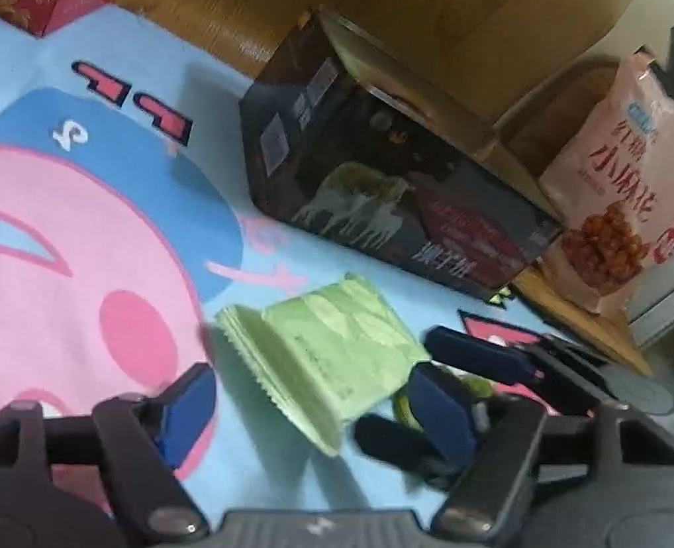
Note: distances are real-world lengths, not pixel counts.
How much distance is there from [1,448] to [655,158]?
0.513 meters

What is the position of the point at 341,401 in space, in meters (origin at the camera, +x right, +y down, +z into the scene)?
(0.002, 0.045, 0.168)

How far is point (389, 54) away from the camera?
0.322 metres

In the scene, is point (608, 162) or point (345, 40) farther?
point (608, 162)

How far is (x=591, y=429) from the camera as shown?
81 millimetres

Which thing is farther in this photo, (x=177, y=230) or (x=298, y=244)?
(x=298, y=244)

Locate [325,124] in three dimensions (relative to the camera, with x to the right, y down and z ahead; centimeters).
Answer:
(-0.5, -6.7, 21.3)

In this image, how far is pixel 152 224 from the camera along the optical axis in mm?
189

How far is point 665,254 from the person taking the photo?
441mm

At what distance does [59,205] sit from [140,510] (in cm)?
14.0

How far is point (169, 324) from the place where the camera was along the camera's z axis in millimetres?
166

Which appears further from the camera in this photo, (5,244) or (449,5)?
(449,5)

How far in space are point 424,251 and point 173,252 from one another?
0.153 metres

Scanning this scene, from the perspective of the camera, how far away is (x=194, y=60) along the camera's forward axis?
303 millimetres

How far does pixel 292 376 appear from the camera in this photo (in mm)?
167

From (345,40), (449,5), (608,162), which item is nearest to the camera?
(345,40)

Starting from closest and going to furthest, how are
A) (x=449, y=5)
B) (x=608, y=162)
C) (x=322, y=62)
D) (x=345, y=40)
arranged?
(x=322, y=62) → (x=345, y=40) → (x=449, y=5) → (x=608, y=162)

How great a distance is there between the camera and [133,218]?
0.603 feet

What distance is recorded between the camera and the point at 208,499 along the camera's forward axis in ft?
0.445

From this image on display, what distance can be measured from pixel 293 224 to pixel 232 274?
0.059 metres

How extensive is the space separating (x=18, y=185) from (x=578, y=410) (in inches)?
9.90

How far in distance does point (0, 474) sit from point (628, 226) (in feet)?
1.630

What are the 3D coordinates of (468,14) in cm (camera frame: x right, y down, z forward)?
(10.9, -21.0, 35.2)
